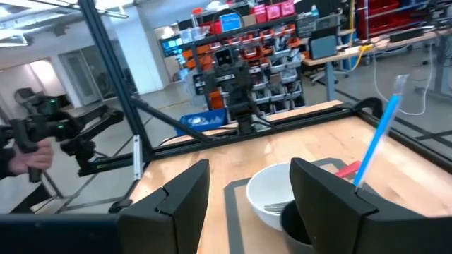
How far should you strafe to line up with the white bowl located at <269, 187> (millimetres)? 75 millimetres right
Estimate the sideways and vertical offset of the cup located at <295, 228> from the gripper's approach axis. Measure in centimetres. 7.7 centimetres right and 16.6 centimetres down
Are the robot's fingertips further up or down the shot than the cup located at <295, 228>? up
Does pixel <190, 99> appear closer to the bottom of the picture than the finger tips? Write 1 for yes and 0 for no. 0
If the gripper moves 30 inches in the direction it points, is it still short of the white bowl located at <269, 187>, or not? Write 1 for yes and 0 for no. 0
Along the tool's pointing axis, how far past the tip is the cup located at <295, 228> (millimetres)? 132 millimetres
